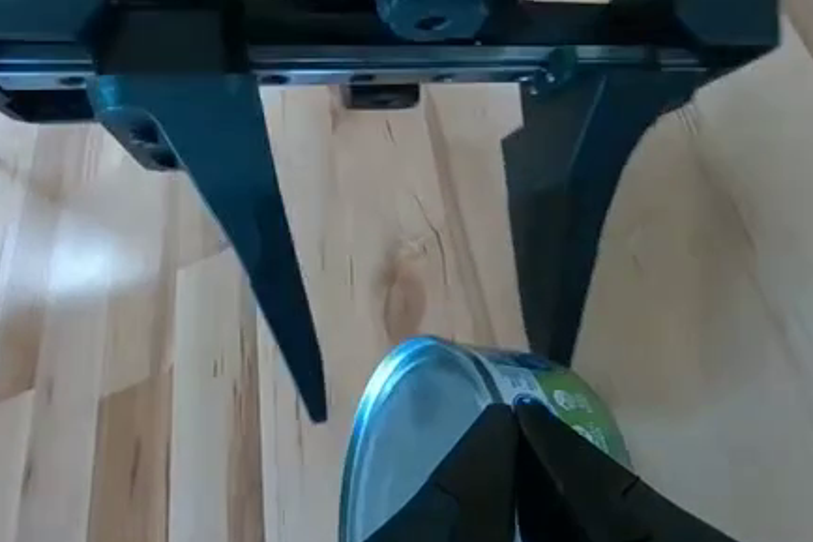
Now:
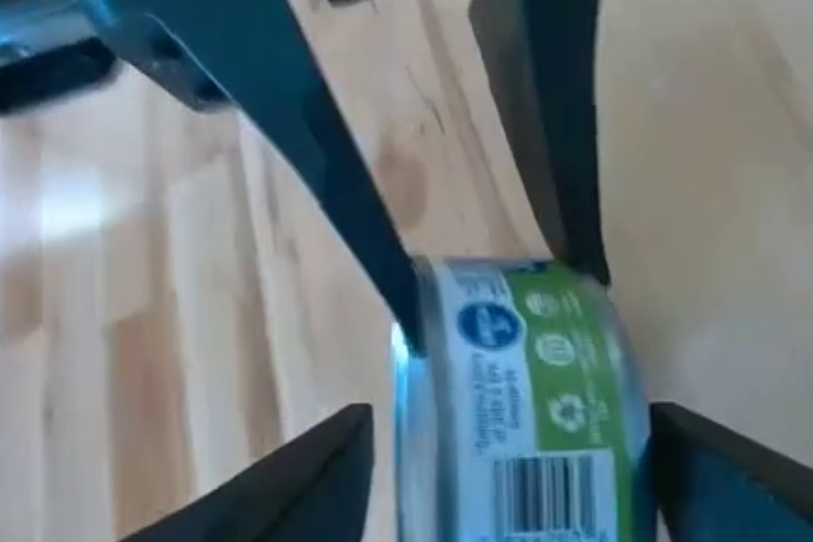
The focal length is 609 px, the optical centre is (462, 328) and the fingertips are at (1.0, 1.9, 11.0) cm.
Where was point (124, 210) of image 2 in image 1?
[134, 283]
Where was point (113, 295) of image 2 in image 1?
[111, 366]
